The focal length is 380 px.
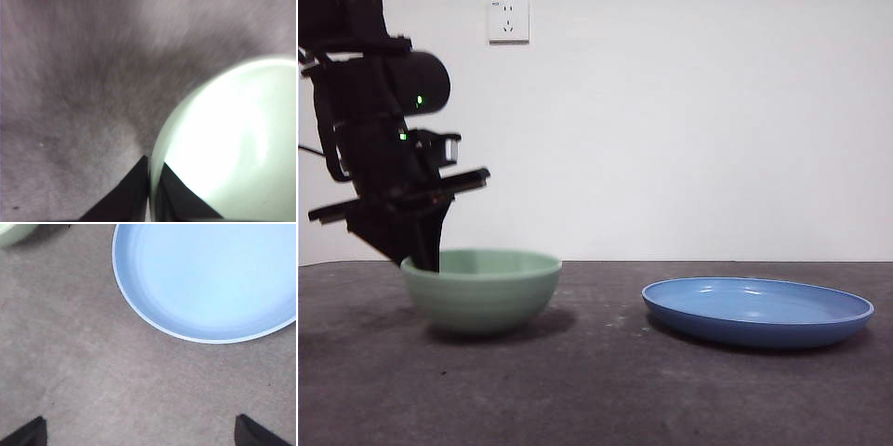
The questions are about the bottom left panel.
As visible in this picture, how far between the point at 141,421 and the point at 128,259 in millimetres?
153

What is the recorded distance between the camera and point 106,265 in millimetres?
388

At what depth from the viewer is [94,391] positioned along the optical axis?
0.348m

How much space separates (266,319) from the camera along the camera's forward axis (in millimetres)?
316

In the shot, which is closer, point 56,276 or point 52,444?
point 52,444

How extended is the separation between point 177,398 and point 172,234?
16.0 centimetres

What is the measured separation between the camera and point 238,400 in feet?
1.025

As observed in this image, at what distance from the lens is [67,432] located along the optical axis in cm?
34.2

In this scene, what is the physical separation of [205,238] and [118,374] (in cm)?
15.3

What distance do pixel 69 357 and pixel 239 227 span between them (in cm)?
20.3

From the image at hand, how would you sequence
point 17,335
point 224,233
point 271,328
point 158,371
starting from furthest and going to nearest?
point 17,335 → point 224,233 → point 158,371 → point 271,328

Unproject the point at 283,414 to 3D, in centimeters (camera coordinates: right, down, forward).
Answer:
(10.5, 6.2, 30.0)

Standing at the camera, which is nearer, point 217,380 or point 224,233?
point 217,380

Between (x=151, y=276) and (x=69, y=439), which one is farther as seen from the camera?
(x=151, y=276)

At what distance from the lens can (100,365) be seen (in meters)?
0.355

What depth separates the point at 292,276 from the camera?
1.071 feet

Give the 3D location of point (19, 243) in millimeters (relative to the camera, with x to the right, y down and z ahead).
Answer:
(-144, -103, 427)

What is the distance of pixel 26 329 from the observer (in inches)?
15.29

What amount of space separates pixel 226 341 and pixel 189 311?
0.050 m

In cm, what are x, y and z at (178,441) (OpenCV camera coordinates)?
(2.5, 8.8, 31.4)

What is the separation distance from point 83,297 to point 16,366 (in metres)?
0.097

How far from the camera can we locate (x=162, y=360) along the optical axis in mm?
341

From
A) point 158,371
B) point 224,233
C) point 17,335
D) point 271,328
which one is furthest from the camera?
point 17,335
